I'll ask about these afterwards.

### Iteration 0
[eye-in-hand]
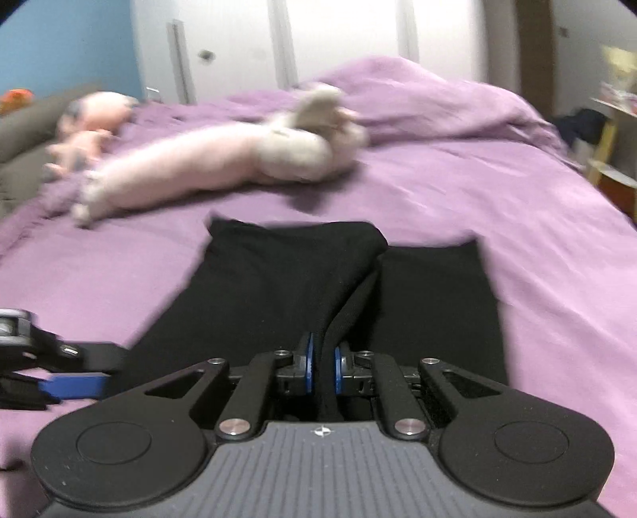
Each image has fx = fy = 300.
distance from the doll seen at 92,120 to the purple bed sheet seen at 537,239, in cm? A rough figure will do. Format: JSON {"result_cm": 131}

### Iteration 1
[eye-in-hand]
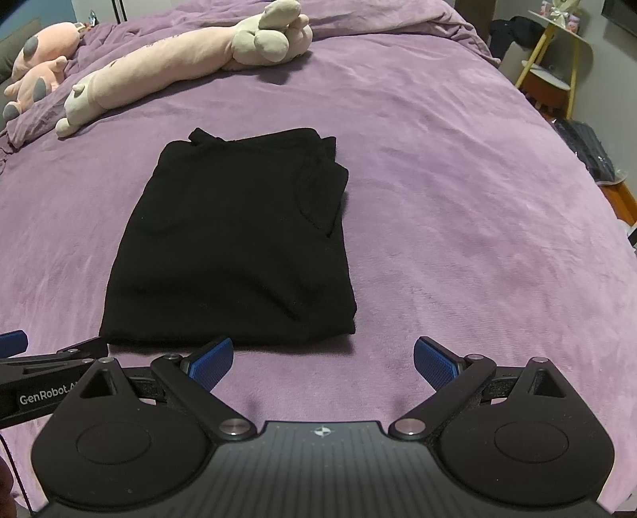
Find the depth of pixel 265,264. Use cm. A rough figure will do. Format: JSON {"result_cm": 23}
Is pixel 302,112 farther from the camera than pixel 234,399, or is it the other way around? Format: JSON {"result": "pixel 302,112"}
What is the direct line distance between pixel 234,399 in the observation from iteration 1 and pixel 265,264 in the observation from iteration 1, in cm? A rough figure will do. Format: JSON {"result_cm": 11}
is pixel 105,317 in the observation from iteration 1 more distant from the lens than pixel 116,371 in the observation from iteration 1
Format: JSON {"result": true}
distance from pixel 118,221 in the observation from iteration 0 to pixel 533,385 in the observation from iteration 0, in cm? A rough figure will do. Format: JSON {"result_cm": 70}
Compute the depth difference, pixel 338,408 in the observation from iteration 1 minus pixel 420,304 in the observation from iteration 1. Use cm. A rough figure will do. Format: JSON {"result_cm": -4}
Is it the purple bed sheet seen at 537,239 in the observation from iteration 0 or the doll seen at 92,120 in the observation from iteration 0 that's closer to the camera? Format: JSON {"result": "purple bed sheet"}
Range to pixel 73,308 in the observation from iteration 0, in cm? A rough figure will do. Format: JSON {"result_cm": 29}
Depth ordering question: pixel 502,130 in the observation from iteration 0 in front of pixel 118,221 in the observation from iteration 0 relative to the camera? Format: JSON {"result": false}
